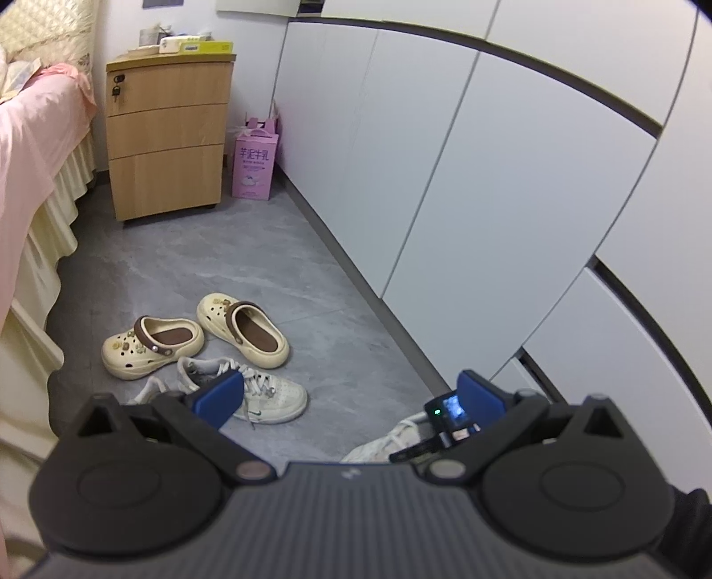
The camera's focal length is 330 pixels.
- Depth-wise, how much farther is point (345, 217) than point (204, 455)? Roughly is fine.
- About 35 inches.
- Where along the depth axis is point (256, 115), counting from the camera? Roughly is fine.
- About 51 inches.
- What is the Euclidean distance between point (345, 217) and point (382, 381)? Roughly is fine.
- About 19 inches.
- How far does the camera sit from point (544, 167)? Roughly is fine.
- About 17 inches.
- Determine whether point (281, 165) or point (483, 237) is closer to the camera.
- Point (483, 237).
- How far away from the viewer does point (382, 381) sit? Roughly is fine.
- About 32 inches.
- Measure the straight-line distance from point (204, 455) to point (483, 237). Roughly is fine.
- About 23 inches.
